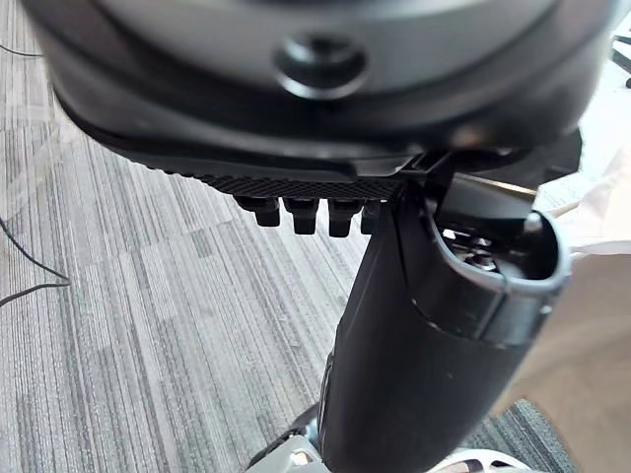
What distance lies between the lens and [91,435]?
0.47m

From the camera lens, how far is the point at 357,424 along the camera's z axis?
0.08 meters

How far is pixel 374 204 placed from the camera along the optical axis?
9.4 cm

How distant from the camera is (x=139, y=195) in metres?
0.68

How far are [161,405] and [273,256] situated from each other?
1.092ft

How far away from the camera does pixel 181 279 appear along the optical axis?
599mm

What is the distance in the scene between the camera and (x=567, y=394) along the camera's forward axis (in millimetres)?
291

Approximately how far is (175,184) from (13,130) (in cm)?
45.9

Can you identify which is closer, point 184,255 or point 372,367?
point 372,367

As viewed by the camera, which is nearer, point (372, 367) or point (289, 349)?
point (372, 367)

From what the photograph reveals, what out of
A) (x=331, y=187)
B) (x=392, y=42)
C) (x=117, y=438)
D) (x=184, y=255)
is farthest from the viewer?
(x=184, y=255)

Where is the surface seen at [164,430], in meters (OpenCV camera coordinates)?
(-0.270, 0.291, 0.482)

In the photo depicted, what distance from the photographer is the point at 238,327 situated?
0.57 metres

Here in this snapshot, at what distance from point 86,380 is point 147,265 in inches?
8.79

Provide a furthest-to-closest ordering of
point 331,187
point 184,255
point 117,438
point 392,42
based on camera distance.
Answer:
point 184,255 → point 117,438 → point 331,187 → point 392,42

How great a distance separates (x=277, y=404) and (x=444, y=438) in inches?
20.13

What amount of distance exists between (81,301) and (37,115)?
577 millimetres

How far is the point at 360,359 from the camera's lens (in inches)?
3.02

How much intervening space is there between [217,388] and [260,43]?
57.6cm

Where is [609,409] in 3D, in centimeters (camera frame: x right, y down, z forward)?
(25.9, 14.4, 26.5)

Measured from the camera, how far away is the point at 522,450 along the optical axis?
21.10 inches

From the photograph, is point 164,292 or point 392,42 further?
point 164,292

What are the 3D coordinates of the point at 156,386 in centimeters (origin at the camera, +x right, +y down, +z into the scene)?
(-29.8, 23.2, 50.8)
